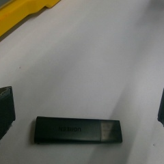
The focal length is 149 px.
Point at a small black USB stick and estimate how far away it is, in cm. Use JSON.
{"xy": [77, 130], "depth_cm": 10.4}
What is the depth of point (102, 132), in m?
0.106
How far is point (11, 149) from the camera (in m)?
0.104
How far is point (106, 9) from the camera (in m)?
0.192
